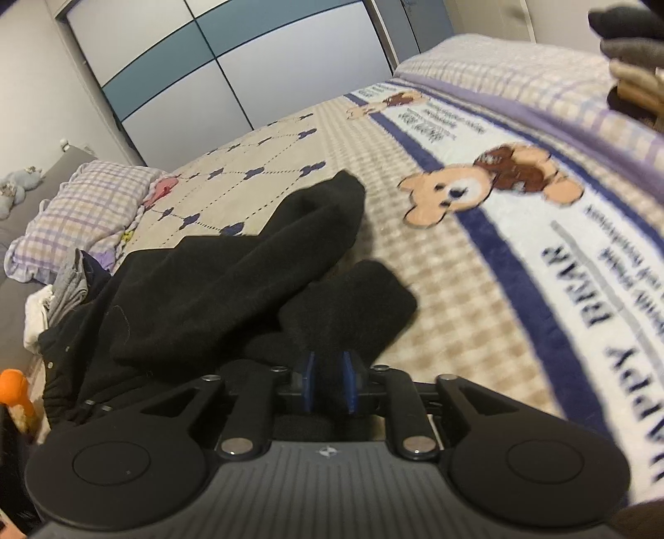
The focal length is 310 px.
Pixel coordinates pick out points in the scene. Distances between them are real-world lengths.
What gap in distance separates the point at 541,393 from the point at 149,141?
2144 mm

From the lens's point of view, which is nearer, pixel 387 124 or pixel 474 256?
pixel 474 256

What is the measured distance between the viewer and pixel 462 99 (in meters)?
0.623

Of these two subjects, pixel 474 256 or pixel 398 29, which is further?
pixel 398 29

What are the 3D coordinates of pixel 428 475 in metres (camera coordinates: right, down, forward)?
(0.019, 0.036, 0.046)

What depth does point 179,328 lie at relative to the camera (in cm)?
23.8

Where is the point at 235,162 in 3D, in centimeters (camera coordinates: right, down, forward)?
(-28.8, -36.9, 88.1)

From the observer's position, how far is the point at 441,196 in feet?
1.146

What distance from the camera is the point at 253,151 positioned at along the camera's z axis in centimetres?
89.0

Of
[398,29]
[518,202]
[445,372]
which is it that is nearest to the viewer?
[445,372]

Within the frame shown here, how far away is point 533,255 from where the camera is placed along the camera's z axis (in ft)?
0.773

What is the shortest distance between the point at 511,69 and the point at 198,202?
0.828 metres

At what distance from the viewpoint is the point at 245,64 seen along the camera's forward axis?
4.437 ft

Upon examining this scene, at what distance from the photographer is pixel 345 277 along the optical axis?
240 mm

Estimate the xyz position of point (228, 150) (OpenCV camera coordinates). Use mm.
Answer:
(-390, -514, 1093)

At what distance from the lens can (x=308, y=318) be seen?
226 mm

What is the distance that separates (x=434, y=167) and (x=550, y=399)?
14.08 inches

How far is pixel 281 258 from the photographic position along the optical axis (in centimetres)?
24.8

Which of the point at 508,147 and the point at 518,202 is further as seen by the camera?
the point at 508,147

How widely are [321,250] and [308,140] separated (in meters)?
0.609

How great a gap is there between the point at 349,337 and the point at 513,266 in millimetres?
161

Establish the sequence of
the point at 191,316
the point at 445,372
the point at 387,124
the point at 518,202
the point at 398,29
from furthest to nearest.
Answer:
the point at 398,29
the point at 387,124
the point at 518,202
the point at 191,316
the point at 445,372

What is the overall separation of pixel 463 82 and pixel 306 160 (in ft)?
1.501
